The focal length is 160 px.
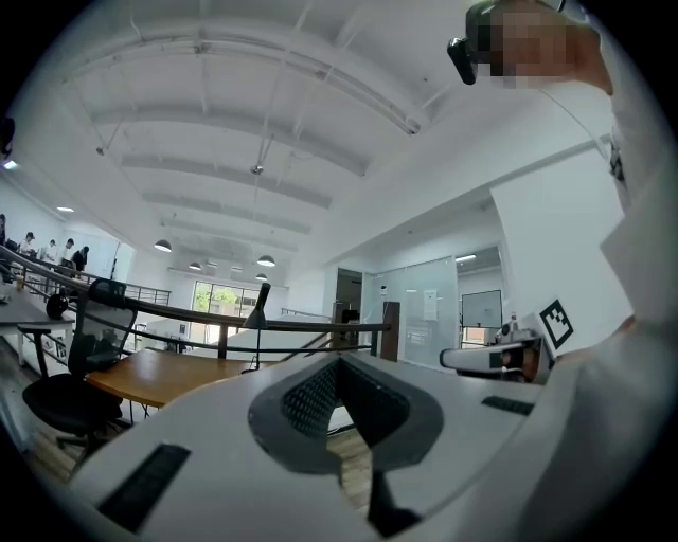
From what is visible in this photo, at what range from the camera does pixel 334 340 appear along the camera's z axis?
3007mm

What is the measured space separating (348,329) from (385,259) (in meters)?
3.67

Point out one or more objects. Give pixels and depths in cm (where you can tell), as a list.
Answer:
- table (159, 376)
- lamp (257, 315): 78.2 cm

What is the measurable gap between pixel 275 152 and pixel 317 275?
3.23 meters

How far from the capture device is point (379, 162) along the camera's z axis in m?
2.37

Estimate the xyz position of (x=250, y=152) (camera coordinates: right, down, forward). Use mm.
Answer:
(-1764, -2403, 2520)

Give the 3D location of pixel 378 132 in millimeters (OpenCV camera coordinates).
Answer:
(624, -2201, 2001)

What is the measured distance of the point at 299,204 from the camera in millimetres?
4114

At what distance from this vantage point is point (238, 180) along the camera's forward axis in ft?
10.00

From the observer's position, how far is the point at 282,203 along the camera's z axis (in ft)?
13.44

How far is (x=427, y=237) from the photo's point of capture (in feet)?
11.59

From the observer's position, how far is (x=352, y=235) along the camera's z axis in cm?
274.7

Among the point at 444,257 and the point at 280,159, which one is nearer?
the point at 280,159

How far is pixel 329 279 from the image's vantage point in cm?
432.0

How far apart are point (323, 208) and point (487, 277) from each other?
16.913 feet

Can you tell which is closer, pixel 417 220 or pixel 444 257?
pixel 417 220

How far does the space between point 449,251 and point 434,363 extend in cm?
247.1
